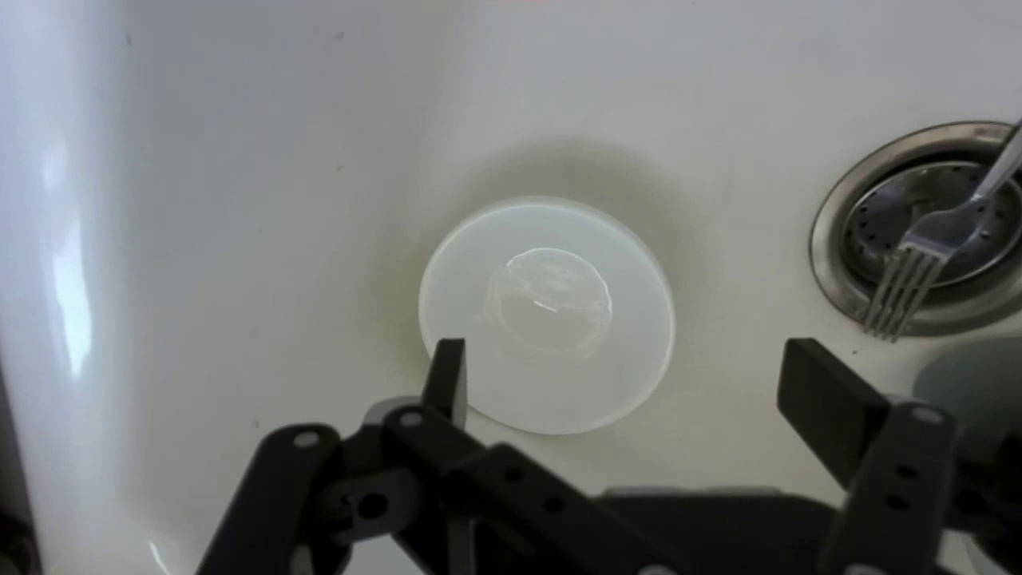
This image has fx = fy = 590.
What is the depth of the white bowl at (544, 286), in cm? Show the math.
Real span ≈ 13.9 cm
Edges: (472, 216), (626, 413)
Apparent span = √((626 - 472)² + (413 - 216)²) = 250 px
Depth = focal length · real span / apparent span = 590 · 13.9 / 250 = 32.8 cm
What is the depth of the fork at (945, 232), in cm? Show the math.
Real span ≈ 2.3 cm
Edges: (924, 215), (962, 245)
Apparent span = √((962 - 924)² + (245 - 215)²) = 48 px
Depth = focal length · real span / apparent span = 590 · 2.3 / 48 = 28.3 cm
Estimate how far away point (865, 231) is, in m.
0.283
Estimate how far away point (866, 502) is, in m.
0.083
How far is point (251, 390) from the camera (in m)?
0.420
